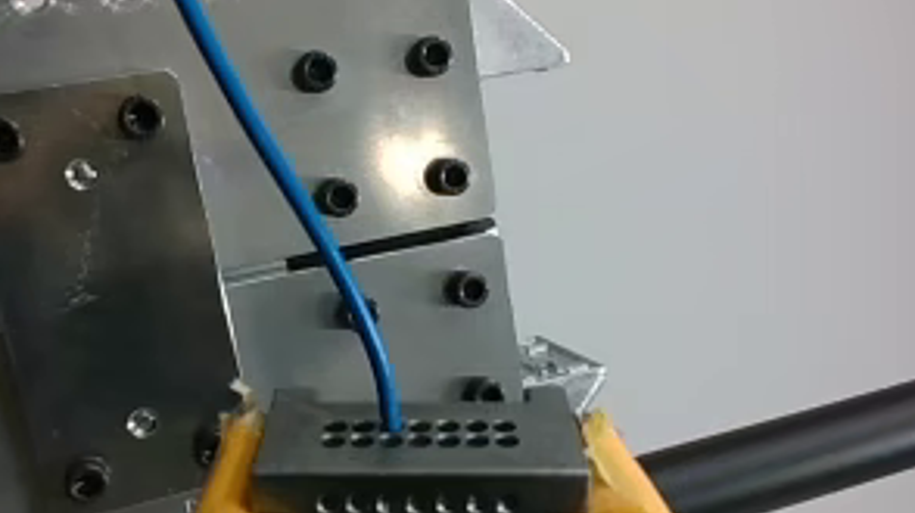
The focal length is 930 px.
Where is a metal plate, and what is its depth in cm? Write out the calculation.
Location: (88, 212)
Opposite edges: (58, 89), (160, 496)
Apparent size = √((160 − 58)² + (496 − 89)²) = 420 px
Actual size ≈ 9.8 cm
Distance from the camera = focal length × actual size ÷ apparent size = 930 × 9.8 ÷ 420 = 21.7 cm
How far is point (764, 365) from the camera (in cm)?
32.3
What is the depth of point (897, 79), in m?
0.312
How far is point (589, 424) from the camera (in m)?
0.131
